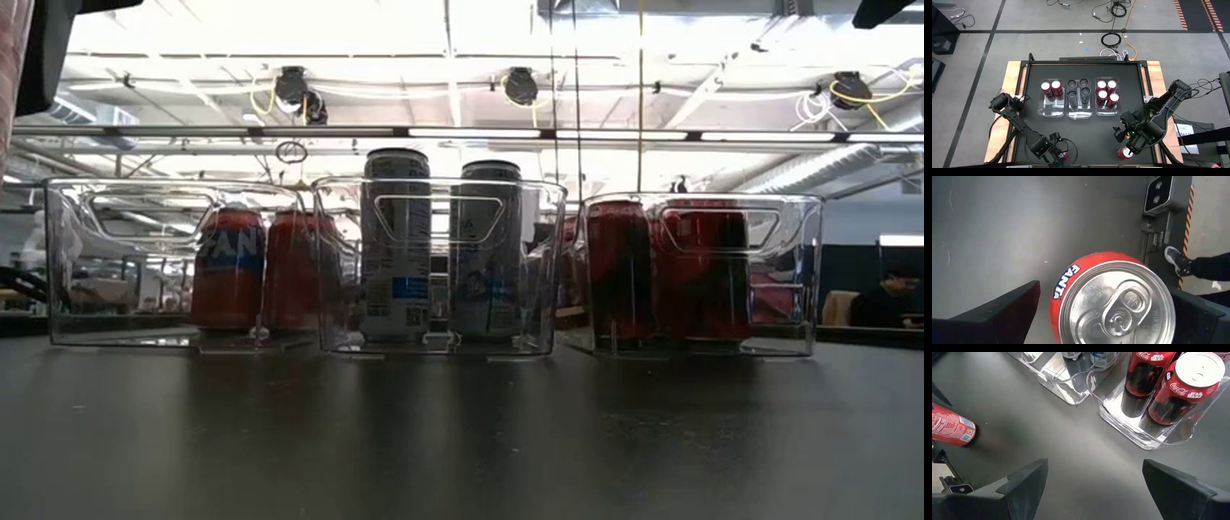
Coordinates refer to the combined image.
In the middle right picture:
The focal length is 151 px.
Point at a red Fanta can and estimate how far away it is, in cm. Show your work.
Position in the image: (1113, 302)
Edge pixels: (1051, 297), (1171, 297)
Size in pixels = 1171 - 1051 = 120 px
Physical size: about 5.6 cm
Depth = focal length * physical size / size in pixels = 151 * 5.6 / 120 = 7.0 cm
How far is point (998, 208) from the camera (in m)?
0.184
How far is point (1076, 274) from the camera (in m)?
0.071
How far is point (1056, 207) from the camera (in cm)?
19.4
